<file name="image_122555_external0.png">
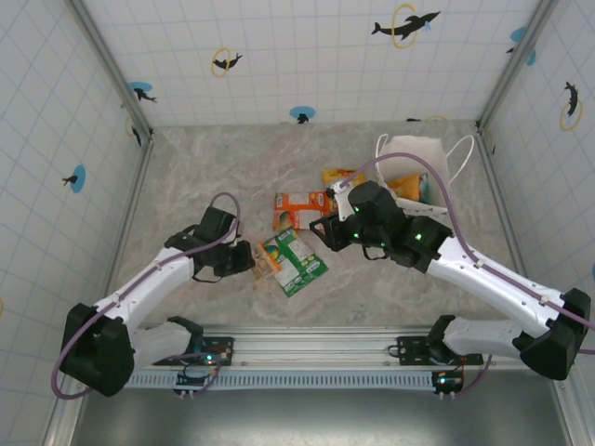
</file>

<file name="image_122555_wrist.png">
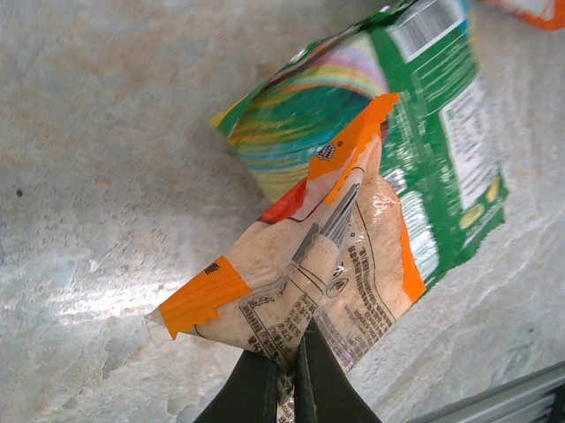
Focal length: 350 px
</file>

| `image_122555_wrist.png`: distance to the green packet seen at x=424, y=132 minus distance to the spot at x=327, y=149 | 6.4 cm. |
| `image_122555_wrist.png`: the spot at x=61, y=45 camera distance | 11.4 cm. |
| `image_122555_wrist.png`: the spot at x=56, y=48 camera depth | 11.4 cm. |
